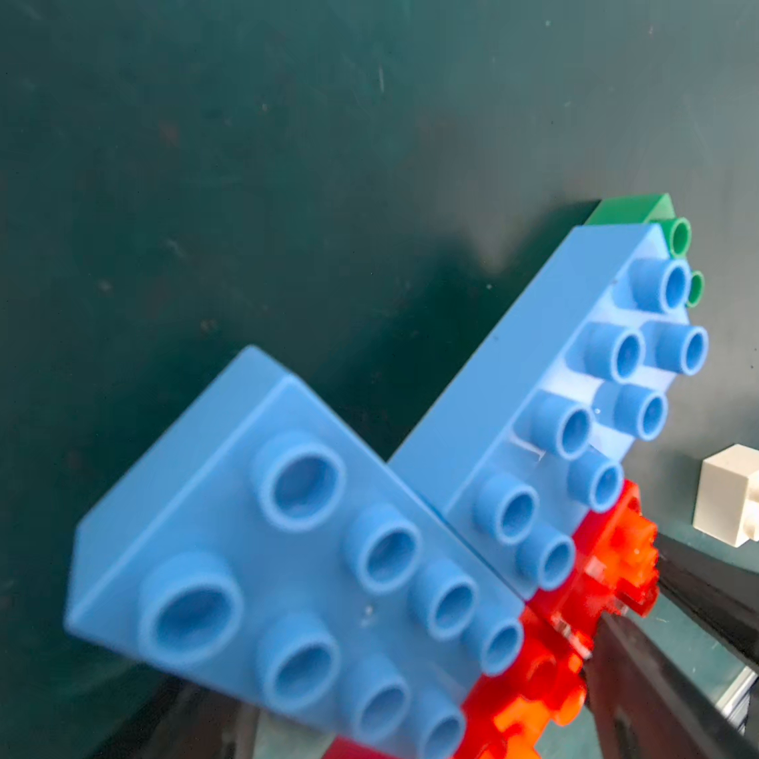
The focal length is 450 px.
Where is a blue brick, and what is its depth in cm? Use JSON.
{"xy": [602, 292], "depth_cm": 8.6}
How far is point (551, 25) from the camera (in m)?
0.103
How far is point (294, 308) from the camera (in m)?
0.085
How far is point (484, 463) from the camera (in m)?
0.073
